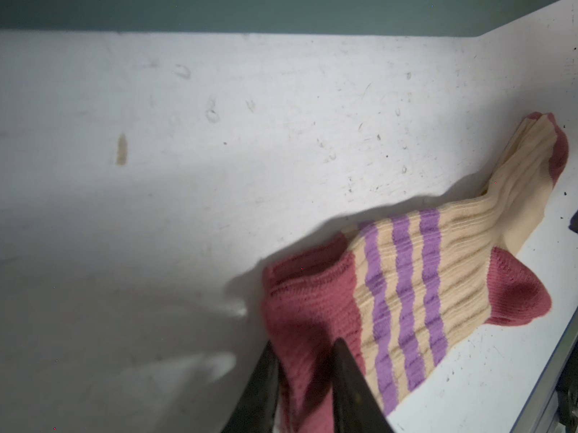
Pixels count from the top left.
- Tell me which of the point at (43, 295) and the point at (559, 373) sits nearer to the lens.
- the point at (43, 295)
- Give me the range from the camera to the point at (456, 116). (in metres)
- 0.144 m
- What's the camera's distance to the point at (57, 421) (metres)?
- 0.072 m
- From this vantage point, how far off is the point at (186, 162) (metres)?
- 0.080 m
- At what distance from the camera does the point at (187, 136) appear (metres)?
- 0.079 m
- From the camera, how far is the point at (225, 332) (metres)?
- 0.091 m
